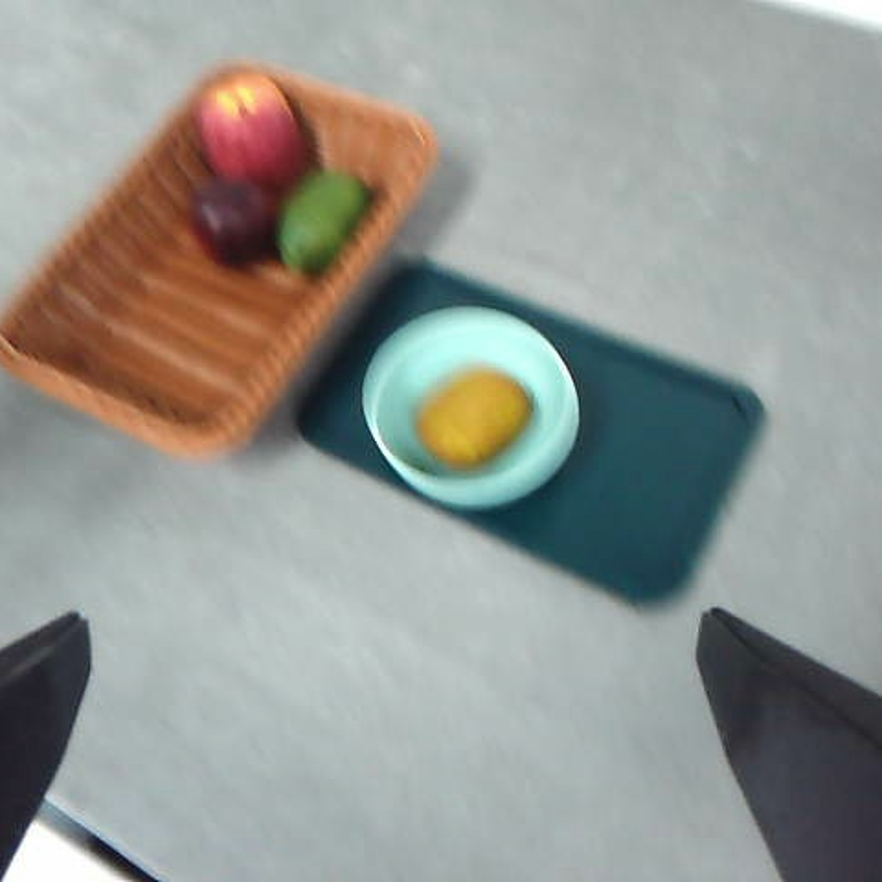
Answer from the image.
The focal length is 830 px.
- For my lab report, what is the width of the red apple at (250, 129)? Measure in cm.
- 6.6 centimetres.
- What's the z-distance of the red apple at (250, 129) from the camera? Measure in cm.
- 56.0 centimetres.
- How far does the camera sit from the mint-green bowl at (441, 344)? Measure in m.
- 0.510 metres.
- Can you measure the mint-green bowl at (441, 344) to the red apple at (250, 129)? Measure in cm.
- 20.2 centimetres.
